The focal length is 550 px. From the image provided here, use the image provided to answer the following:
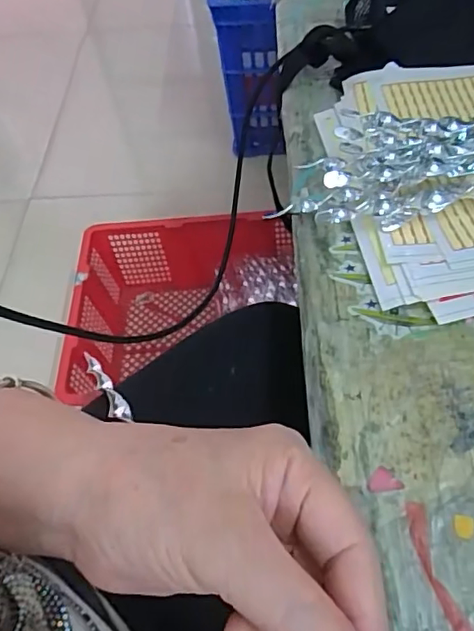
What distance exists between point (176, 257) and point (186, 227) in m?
0.072

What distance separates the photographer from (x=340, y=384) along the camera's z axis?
1.162ft

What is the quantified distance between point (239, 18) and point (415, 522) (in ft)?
3.480

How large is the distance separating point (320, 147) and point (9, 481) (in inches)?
14.18

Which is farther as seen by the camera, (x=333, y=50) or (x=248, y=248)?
(x=248, y=248)

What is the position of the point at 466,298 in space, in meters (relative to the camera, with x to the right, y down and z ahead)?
(0.157, -0.012, 0.366)

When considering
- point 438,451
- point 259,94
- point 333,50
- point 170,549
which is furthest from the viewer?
point 259,94

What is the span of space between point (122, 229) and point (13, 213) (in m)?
0.530

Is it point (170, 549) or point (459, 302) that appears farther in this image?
point (459, 302)

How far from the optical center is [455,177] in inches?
14.98

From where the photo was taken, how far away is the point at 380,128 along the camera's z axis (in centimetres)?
39.4

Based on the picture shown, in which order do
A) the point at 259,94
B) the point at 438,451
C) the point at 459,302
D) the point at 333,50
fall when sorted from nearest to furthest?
the point at 438,451 < the point at 459,302 < the point at 333,50 < the point at 259,94

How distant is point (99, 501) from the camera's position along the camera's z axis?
0.624 feet

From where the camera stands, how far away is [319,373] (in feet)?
1.183

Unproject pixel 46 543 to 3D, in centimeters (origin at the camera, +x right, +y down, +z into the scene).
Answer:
(-6.6, 7.9, 21.2)

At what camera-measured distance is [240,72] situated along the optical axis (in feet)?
3.975

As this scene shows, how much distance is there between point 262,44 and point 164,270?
529 millimetres

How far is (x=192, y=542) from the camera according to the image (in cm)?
17.5

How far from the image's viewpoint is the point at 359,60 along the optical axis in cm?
49.2

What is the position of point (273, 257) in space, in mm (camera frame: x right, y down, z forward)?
(72, -115, 1073)

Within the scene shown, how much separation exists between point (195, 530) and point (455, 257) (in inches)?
11.19

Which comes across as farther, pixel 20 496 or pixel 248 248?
pixel 248 248

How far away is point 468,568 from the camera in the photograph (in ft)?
0.961
